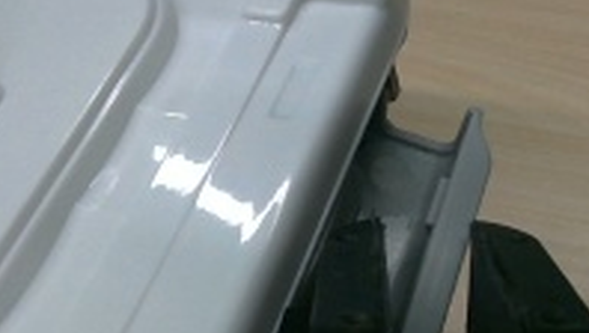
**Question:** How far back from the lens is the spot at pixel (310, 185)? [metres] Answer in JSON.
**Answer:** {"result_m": 0.103}

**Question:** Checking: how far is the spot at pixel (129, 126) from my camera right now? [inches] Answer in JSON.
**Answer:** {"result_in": 4.3}

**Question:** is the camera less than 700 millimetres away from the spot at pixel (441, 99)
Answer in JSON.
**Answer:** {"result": true}

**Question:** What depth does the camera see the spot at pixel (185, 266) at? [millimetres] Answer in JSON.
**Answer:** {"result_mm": 85}

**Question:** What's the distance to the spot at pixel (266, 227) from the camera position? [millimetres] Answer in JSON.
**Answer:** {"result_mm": 96}

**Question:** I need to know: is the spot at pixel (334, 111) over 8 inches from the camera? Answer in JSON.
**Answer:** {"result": false}

